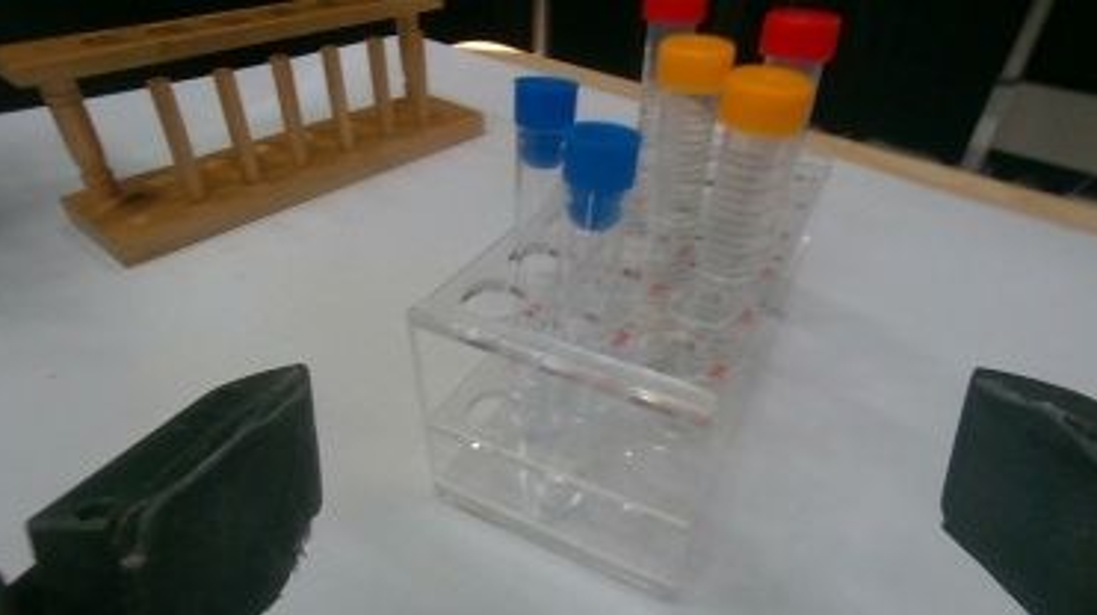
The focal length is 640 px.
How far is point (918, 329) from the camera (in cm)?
28.0
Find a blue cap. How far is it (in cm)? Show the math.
Pixel: (601, 143)
Opposite edges: (603, 122), (603, 229)
Apparent size = 229 − 122 = 107 px
Actual size ≈ 2.2 cm
Distance = focal length × actual size / apparent size = 640 × 2.2 / 107 = 13.2 cm
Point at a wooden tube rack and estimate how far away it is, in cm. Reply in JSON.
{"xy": [149, 214], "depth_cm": 31.4}
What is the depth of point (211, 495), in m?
0.06
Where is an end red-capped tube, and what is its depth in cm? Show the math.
Pixel: (802, 31)
Opposite edges: (764, 31), (838, 38)
Apparent size = √((838 − 764)² + (38 − 31)²) = 74 px
Actual size ≈ 2.1 cm
Distance = focal length × actual size / apparent size = 640 × 2.1 / 74 = 18.2 cm
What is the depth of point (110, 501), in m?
0.06
